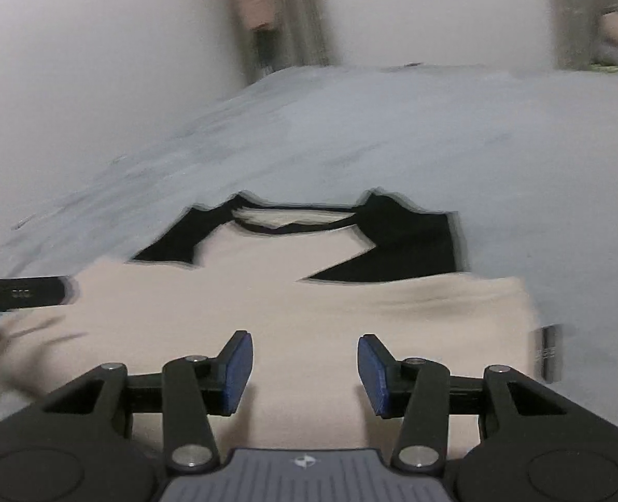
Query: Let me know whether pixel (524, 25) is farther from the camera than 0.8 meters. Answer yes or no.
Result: yes
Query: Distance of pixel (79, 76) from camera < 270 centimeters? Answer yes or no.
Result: yes
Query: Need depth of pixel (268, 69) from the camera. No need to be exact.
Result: Pixel (268, 69) sits about 228 centimeters away.
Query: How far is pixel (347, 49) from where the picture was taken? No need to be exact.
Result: I'd estimate 227 centimeters.
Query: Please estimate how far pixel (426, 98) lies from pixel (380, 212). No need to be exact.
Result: Just about 57 centimeters.
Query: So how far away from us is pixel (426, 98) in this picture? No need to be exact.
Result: Around 79 centimeters.
